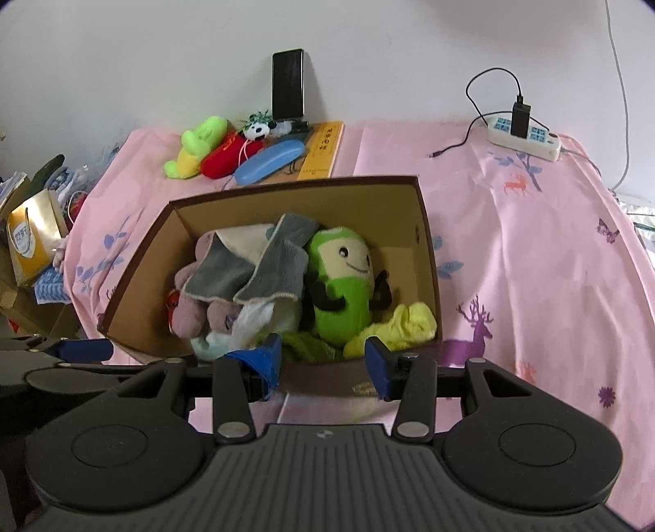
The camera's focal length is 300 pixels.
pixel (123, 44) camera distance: 48.9cm
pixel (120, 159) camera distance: 62.5cm
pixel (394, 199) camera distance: 33.0cm
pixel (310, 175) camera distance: 51.2cm
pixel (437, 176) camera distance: 47.4cm
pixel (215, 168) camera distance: 58.0cm
